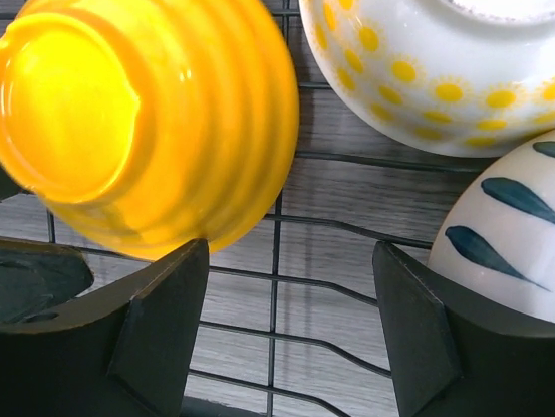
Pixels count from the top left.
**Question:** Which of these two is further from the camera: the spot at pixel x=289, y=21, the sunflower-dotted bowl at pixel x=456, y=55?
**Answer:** the spot at pixel x=289, y=21

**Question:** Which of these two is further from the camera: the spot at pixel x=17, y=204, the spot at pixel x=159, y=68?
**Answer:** the spot at pixel x=17, y=204

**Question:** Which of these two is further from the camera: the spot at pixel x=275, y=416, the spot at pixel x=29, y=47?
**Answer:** the spot at pixel x=275, y=416

